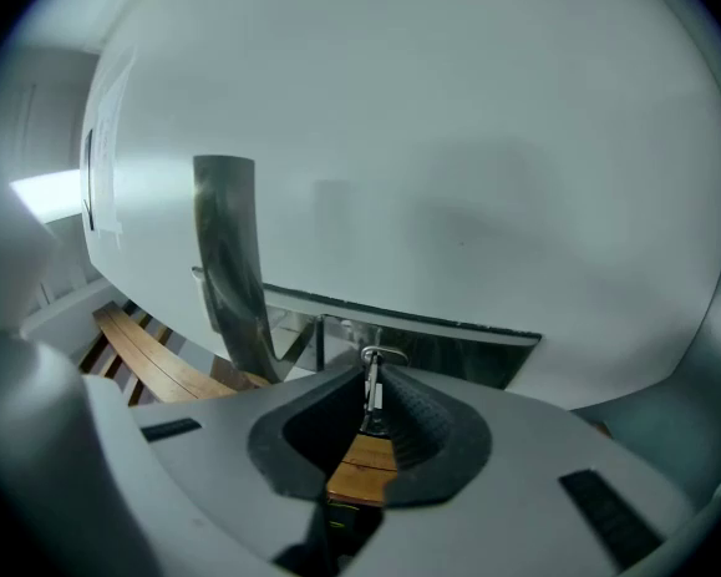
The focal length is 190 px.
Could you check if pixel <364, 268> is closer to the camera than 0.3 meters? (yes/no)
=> yes
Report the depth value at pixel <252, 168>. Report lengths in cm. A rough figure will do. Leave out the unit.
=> 9
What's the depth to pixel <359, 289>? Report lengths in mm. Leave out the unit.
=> 130
